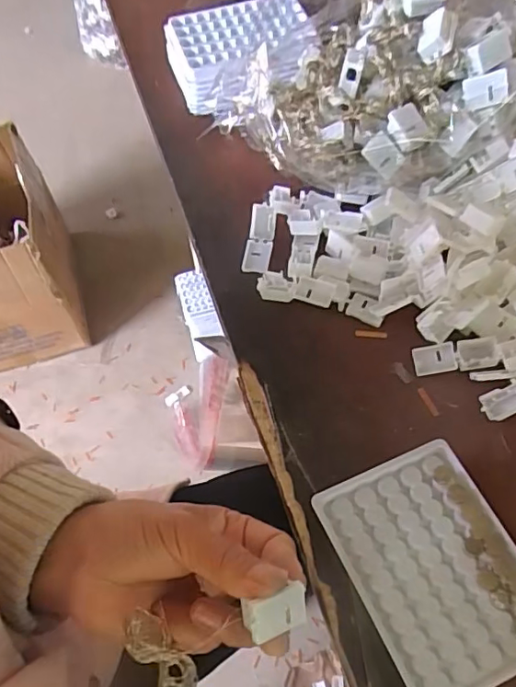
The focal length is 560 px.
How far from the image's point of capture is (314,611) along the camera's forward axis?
3.109 ft

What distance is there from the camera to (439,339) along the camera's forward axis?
1.249ft

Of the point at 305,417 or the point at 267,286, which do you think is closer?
the point at 305,417

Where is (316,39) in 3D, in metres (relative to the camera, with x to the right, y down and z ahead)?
(0.051, -0.255, 0.506)

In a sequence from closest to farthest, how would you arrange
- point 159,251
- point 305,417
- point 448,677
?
point 448,677 < point 305,417 < point 159,251

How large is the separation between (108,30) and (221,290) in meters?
1.590

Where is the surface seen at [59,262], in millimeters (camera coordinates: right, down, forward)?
(-442, -174, 1281)

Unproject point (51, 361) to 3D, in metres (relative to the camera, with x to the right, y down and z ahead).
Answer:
(-0.463, 0.046, 1.262)

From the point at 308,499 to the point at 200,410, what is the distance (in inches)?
18.80

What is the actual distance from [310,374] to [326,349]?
25mm

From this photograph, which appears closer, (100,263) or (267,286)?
(267,286)

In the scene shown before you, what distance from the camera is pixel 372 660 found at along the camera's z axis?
28.0cm

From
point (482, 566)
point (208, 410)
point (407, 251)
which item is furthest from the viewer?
point (208, 410)

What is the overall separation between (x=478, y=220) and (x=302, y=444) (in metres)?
0.198

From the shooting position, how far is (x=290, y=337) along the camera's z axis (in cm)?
40.7

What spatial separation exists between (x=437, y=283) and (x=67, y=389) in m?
1.026

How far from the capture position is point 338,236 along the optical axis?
0.431 metres

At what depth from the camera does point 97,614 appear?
25.0cm

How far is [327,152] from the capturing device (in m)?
0.431

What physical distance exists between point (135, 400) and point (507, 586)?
3.254 feet

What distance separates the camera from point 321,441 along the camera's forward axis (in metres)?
0.352

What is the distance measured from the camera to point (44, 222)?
1.263m

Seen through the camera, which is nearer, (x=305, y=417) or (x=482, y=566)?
(x=482, y=566)
